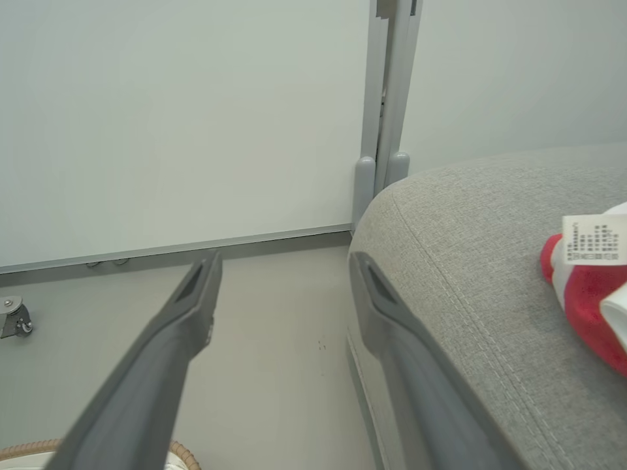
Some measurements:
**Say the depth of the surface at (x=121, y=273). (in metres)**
0.719

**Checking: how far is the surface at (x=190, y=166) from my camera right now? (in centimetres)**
57.8

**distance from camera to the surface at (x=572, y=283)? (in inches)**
7.6

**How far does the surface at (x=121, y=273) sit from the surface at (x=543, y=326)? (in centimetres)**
78.6

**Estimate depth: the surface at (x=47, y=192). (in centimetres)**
55.0

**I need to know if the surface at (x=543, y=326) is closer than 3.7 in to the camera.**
No.

